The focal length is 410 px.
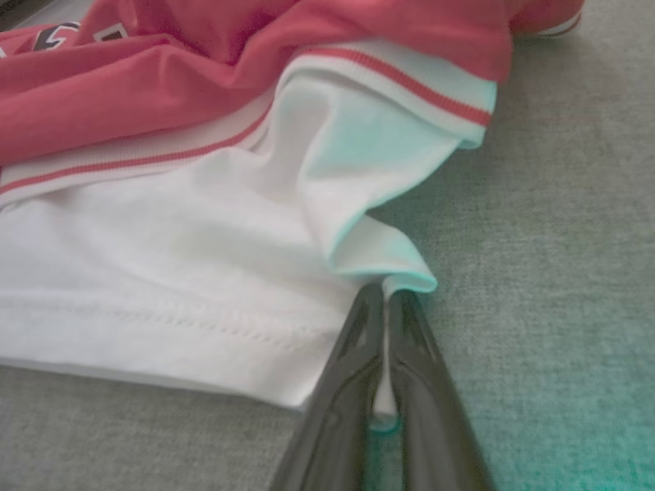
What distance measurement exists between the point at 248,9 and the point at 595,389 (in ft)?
0.422

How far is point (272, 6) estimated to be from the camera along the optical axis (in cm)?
11.6

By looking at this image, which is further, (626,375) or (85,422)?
(85,422)

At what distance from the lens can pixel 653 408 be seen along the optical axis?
0.068 m

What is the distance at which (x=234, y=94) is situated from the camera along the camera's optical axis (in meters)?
0.131

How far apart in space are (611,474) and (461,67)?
0.092 m

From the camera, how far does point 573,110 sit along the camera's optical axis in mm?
120

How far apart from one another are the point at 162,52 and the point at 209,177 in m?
0.043

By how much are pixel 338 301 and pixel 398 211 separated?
0.031m

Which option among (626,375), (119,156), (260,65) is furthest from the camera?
(119,156)

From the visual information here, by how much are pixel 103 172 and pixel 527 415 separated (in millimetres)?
140

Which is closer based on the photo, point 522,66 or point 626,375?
point 626,375

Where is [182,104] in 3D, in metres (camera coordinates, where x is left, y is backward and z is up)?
(0.044, -0.134, 0.043)

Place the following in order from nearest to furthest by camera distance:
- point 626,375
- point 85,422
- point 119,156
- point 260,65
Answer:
point 626,375
point 85,422
point 260,65
point 119,156

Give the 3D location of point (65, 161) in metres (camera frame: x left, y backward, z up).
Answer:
(0.085, -0.144, 0.027)

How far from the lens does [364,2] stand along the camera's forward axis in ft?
0.317

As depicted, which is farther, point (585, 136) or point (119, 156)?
point (119, 156)

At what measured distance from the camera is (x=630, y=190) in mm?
97

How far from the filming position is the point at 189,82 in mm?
131

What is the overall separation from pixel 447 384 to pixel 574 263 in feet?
0.153

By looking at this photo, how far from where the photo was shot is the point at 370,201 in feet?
0.304

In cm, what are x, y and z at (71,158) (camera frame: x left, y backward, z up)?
(8.3, -14.4, 2.8)

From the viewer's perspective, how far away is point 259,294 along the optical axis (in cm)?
10.3
